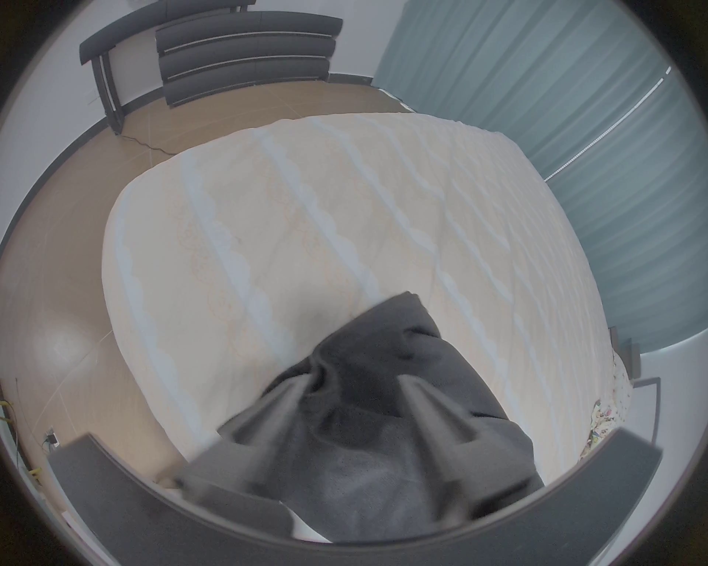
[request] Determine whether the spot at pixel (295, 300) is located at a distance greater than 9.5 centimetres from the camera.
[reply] yes
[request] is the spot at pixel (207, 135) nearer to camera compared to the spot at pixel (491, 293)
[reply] no
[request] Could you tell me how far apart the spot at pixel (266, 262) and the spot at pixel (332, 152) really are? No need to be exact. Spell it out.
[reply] fourteen centimetres
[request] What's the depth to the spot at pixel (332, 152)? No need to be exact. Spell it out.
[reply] seventeen centimetres
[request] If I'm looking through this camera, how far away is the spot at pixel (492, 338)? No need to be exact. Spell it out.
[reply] seventeen centimetres
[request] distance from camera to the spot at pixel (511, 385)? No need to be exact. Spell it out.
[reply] sixteen centimetres
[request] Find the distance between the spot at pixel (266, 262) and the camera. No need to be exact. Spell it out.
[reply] twelve centimetres
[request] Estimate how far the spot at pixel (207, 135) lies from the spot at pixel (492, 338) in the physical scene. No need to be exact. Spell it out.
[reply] one hundred twenty-one centimetres
